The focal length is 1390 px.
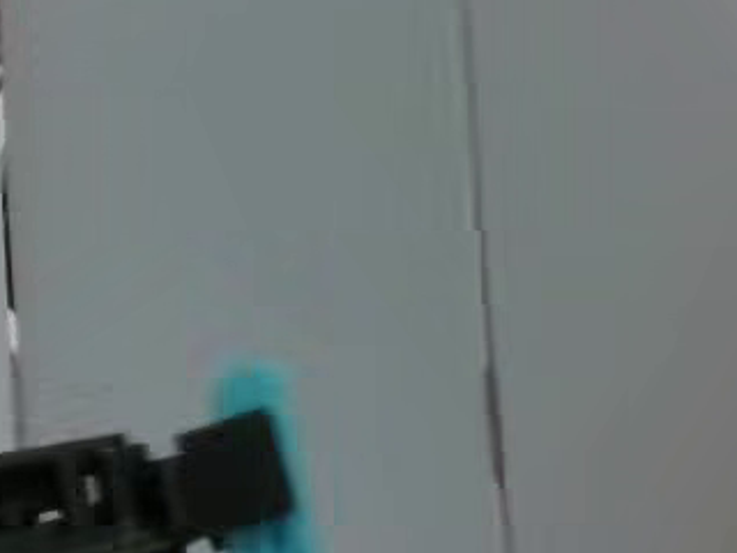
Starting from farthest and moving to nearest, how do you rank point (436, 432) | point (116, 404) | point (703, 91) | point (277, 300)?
point (116, 404) > point (277, 300) > point (436, 432) > point (703, 91)

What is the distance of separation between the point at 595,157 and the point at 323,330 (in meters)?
0.174

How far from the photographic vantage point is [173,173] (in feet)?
2.399

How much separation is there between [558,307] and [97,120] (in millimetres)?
343

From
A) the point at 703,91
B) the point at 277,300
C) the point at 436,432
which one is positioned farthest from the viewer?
the point at 277,300

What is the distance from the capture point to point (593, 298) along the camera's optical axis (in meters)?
0.535

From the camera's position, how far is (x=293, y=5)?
0.656 m

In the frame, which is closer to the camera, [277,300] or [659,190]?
[659,190]

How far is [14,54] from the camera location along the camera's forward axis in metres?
0.851

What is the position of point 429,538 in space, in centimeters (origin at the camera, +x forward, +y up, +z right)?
(60.5, -11.1, 2.6)

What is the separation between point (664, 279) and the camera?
20.14 inches

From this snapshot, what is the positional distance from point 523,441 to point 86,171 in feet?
1.131

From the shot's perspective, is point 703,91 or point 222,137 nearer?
point 703,91

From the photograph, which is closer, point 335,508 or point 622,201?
point 622,201

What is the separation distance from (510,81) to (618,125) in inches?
2.24

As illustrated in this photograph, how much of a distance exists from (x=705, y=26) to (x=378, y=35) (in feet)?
0.548

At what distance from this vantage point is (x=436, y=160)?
591mm

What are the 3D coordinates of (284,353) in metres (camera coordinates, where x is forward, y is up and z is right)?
(0.671, -0.037, -0.040)

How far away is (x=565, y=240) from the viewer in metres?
0.543

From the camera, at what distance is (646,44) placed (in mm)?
513

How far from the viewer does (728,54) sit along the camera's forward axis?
488 millimetres

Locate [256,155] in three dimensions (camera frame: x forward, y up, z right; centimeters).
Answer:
(68.0, 5.9, -5.5)

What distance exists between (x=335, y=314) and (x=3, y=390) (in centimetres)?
30.1
